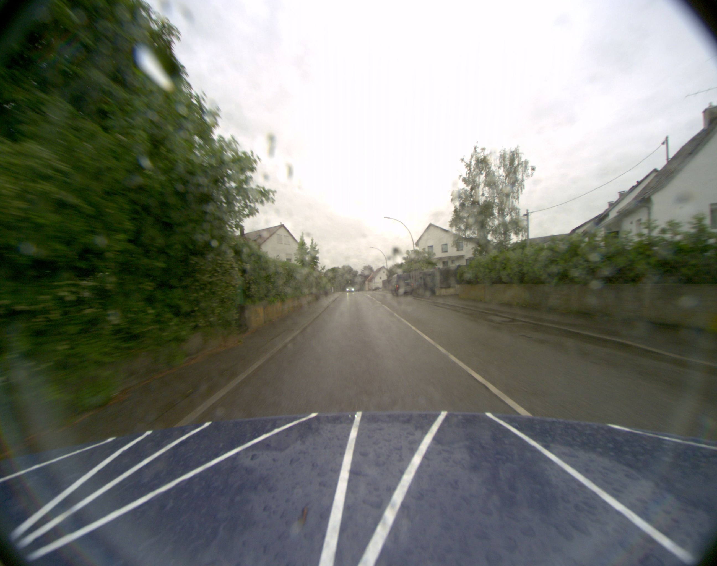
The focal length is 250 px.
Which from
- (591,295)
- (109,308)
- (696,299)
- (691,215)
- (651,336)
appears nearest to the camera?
(109,308)

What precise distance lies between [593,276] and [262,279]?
11.1m

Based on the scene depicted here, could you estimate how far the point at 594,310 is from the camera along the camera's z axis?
8.06 metres

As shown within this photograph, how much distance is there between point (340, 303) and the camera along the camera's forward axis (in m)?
21.1

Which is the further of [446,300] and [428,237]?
[428,237]

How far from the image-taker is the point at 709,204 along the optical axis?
12133 millimetres

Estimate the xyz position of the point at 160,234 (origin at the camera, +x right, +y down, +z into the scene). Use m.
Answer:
(-3.90, -1.01, 4.91)

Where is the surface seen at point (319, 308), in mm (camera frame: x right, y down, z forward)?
(-2640, 1483, 16252)

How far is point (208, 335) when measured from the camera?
228 inches

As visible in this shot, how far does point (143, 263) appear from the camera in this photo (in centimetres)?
424

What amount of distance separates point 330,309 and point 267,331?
288 inches

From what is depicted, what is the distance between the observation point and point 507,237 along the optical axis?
23.9 metres

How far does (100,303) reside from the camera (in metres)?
3.63

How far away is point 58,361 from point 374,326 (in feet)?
26.2

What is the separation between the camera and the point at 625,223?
17.5m

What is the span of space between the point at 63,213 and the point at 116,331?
176cm

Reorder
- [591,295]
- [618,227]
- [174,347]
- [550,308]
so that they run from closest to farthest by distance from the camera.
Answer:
[174,347] < [591,295] < [550,308] < [618,227]

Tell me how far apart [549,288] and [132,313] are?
12658 millimetres

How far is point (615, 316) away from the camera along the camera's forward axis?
24.3 ft

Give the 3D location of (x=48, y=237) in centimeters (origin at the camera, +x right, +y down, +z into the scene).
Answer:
(-344, -54, 278)

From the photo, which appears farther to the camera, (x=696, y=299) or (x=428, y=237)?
(x=428, y=237)

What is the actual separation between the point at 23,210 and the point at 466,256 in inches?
1622
